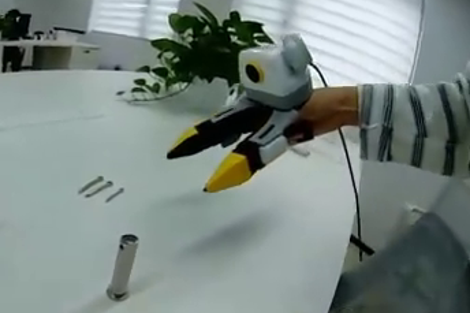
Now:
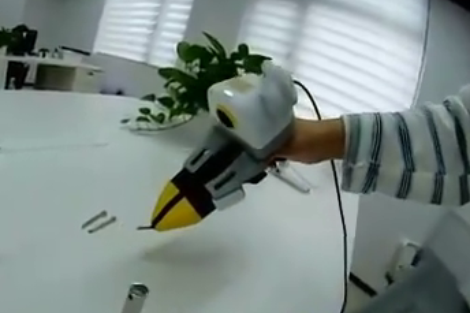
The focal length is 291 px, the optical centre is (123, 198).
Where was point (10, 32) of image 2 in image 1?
[2, 17]
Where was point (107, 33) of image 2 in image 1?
[100, 11]
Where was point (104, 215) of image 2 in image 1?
[100, 180]
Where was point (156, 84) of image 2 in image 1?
[150, 55]
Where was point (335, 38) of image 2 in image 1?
[330, 5]
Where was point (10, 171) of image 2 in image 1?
[8, 146]
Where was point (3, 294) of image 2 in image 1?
[3, 258]
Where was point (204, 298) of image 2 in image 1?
[201, 254]
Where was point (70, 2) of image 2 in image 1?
out of view
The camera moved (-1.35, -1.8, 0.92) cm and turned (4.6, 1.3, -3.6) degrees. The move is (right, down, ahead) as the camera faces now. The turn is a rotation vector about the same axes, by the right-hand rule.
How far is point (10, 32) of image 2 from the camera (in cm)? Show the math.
Match in image 1: (2, 17)
Lens distortion: too large to triangulate
Depth ≈ 278.5 cm
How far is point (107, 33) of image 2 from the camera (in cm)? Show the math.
Match in image 1: (100, 11)
Lens distortion: too large to triangulate
Depth ≈ 378.3 cm
